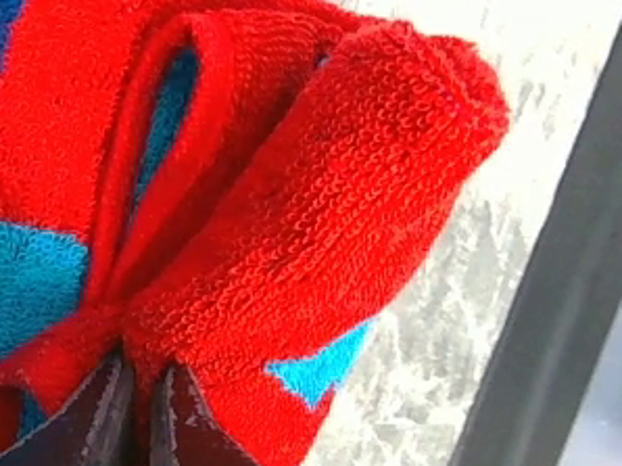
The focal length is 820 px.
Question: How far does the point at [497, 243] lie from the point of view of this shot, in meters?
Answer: 0.283 m.

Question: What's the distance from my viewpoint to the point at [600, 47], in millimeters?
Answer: 302 mm.

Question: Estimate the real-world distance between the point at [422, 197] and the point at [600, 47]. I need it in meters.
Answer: 0.201 m.

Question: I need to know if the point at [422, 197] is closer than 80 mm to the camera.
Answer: No.

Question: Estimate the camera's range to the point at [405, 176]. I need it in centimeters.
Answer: 12.4 cm.

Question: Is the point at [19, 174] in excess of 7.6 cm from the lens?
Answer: Yes.

